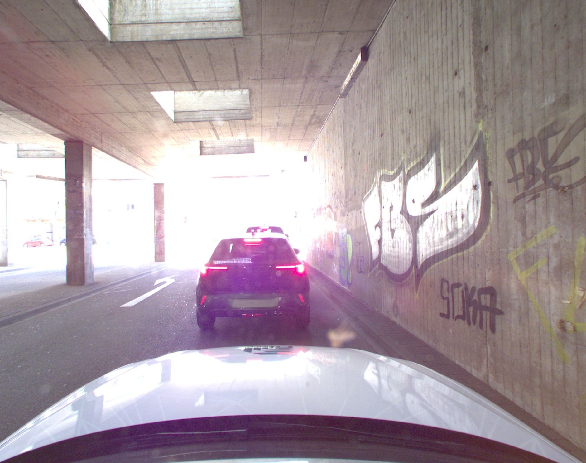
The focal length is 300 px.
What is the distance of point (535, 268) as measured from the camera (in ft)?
8.09

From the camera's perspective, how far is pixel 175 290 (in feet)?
25.6

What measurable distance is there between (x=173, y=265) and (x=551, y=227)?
1379cm

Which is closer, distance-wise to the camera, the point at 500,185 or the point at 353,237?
the point at 500,185

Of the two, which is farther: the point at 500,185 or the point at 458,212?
the point at 458,212

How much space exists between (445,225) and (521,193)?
101 cm

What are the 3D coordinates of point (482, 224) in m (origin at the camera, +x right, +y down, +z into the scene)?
(1.73, -0.06, 2.98)

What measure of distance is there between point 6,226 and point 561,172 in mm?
20488

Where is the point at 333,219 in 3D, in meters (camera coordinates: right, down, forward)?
(1.12, -0.34, 8.83)

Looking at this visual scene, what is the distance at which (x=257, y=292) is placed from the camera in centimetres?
439

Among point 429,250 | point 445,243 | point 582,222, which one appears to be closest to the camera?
point 582,222

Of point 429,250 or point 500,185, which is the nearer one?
point 500,185

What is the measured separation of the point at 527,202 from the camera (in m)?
2.52

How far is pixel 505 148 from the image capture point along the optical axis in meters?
2.70

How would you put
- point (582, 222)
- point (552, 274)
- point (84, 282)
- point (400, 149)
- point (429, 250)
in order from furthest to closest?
point (84, 282) > point (400, 149) > point (429, 250) > point (552, 274) > point (582, 222)

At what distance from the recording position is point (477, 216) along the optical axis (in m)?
3.04

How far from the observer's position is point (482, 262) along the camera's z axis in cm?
301

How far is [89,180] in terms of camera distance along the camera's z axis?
8326 millimetres

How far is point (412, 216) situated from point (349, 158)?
10.8 feet

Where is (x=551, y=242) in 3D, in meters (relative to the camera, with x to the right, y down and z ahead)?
(1.82, 0.08, 2.35)

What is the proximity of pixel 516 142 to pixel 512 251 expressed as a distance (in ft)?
2.87

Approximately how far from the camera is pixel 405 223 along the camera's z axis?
4.55 metres

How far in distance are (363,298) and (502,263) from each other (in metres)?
3.87
